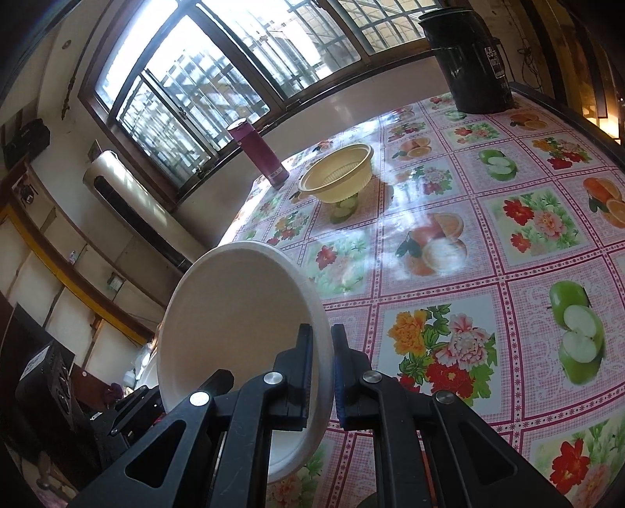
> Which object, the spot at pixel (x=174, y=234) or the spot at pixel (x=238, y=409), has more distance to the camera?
the spot at pixel (x=174, y=234)
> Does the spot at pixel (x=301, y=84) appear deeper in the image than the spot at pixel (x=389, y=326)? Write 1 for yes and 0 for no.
1
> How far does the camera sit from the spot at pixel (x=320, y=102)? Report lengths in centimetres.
about 109.7 centimeters
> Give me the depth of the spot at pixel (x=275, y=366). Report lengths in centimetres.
about 8.9 centimeters
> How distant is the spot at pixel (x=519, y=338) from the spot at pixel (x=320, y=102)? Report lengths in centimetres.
about 138.0 centimeters
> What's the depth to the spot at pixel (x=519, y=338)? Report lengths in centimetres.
about 12.5 centimeters
